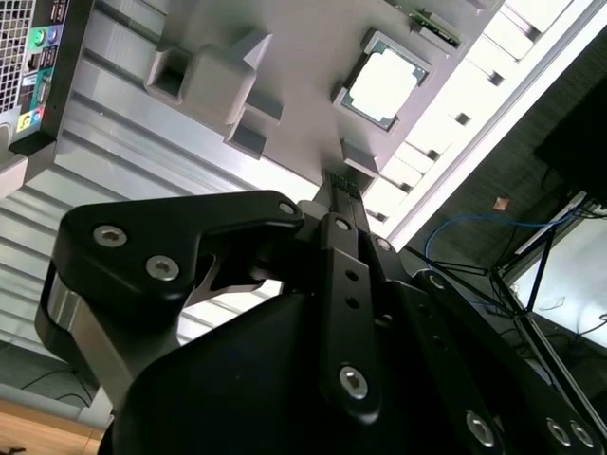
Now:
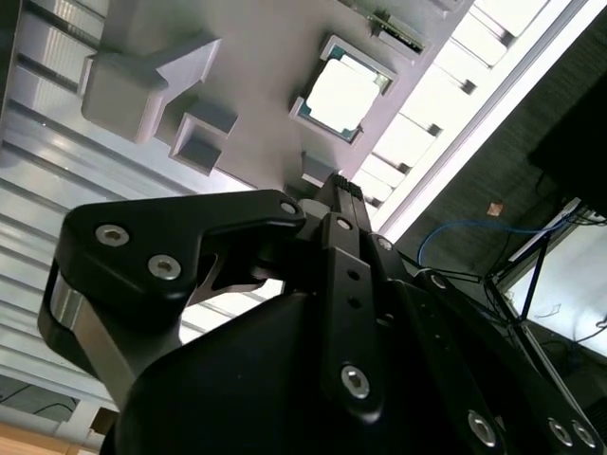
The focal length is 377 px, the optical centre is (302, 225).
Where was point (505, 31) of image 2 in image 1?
[532, 28]
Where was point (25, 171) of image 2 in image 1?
[80, 157]
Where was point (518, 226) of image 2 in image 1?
[523, 220]
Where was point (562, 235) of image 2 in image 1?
[568, 229]
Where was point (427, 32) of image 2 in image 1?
[462, 28]
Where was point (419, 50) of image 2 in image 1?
[456, 45]
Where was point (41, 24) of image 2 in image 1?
[106, 20]
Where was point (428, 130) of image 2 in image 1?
[457, 119]
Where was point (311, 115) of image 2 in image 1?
[353, 104]
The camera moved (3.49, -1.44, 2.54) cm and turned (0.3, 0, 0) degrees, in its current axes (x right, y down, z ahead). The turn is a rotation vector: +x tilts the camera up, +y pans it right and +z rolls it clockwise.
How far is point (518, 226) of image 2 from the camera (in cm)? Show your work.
Same point in image 1: (523, 220)
Lens distortion: small
With the camera's turn undone = (523, 220) rotated by (-0.3, 0, 0) degrees = (523, 222)
Disparity in x = 523 - 518 = 5 px, too small to triangulate
Depth by eye ≈ 135.1 cm
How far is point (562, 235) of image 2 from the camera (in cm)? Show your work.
Same point in image 1: (568, 229)
Lens distortion: small
With the camera's turn undone = (568, 229) rotated by (-0.3, 0, 0) degrees = (568, 231)
Disparity in x = 568 - 562 = 6 px, too small to triangulate
Depth by eye ≈ 119.8 cm
